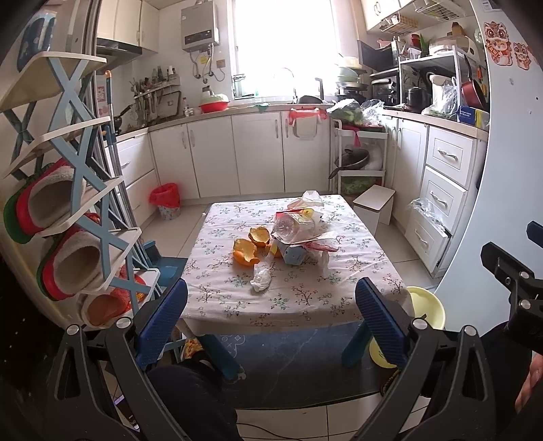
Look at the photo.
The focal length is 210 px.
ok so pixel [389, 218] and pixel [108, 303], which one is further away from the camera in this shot pixel [389, 218]
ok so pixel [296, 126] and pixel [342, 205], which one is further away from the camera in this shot pixel [296, 126]
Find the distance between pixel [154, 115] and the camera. 1.65m
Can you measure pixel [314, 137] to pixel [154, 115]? 1.54m
